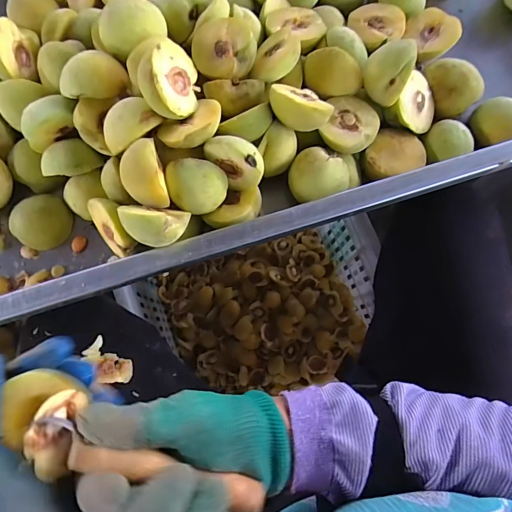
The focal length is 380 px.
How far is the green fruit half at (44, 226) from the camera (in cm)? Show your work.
Edges: (8, 222), (73, 222)
Actual size ≈ 6.4 cm
Size in pixels = 73 - 8 = 65 px
Distance = focal length * actual size / size in pixels = 380 * 6.4 / 65 = 37.4 cm
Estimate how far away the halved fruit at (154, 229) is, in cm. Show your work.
Edges: (117, 211), (190, 220)
Actual size ≈ 6.1 cm
Size in pixels = sqrt((190 - 117)^2 + (220 - 211)^2) = 74 px
Distance = focal length * actual size / size in pixels = 380 * 6.1 / 74 = 31.3 cm
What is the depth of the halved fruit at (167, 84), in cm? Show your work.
Edges: (167, 38), (167, 118)
Actual size ≈ 6.7 cm
Size in pixels = 118 - 38 = 80 px
Distance = focal length * actual size / size in pixels = 380 * 6.7 / 80 = 31.8 cm
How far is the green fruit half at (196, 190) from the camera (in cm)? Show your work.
Edges: (166, 185), (228, 185)
Actual size ≈ 5.4 cm
Size in pixels = 228 - 166 = 62 px
Distance = focal length * actual size / size in pixels = 380 * 5.4 / 62 = 33.1 cm
